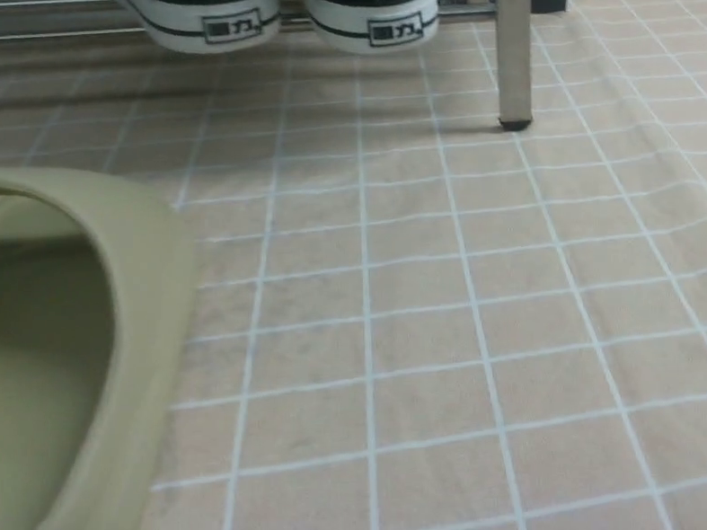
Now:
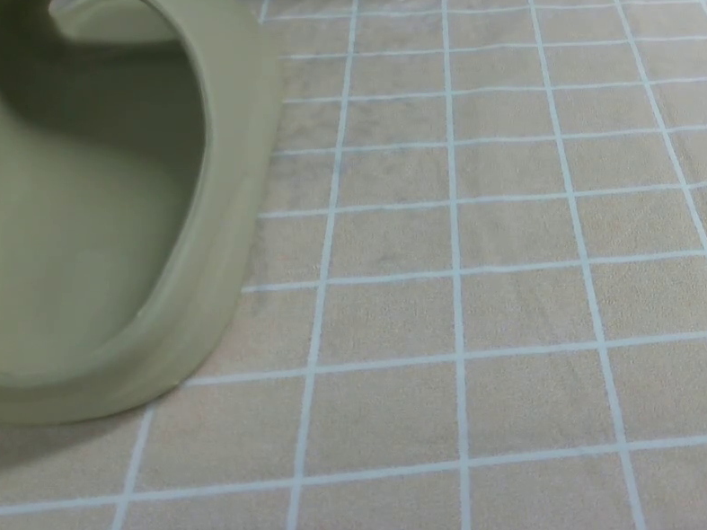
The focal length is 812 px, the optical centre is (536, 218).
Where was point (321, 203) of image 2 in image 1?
[233, 389]
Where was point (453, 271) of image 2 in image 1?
[368, 451]
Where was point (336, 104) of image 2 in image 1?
[251, 285]
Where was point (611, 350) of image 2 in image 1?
[529, 521]
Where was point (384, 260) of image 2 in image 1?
[299, 444]
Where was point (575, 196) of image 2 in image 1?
[491, 362]
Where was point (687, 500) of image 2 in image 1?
out of view
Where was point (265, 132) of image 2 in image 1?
[178, 320]
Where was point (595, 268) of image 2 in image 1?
[511, 435]
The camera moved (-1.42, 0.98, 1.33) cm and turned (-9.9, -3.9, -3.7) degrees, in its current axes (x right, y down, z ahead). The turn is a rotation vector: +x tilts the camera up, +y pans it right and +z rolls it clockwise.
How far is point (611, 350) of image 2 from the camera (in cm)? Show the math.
Same point in image 1: (529, 521)
Lens distortion: small
With the camera's turn undone = (529, 521) rotated by (9.9, 3.9, 3.7) degrees = (569, 370)
Shift in x = 569 - 611 = -42 px
Pixels from centre = 569 - 536 = 33 px
Depth = (focal length * move right - pixels from centre * move ahead) / shift = (812 * (-1.42) - 33 * 1.33) / (-42) = (-1153.04 - 43.89) / (-42) = -1196.93 / (-42) = 28.5 cm
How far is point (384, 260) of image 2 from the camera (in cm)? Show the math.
Same point in image 1: (299, 444)
Lens distortion: small
With the camera's turn undone = (299, 444) rotated by (9.9, 3.9, 3.7) degrees = (355, 283)
Shift in x = 355 - 384 = -29 px
Pixels from centre = 355 - 536 = -181 px
Depth = (focal length * move right - pixels from centre * move ahead) / shift = (812 * (-1.42) - (-181) * 1.33) / (-29) = (-1153.04 - (-240.73)) / (-29) = -912.31 / (-29) = 31.5 cm
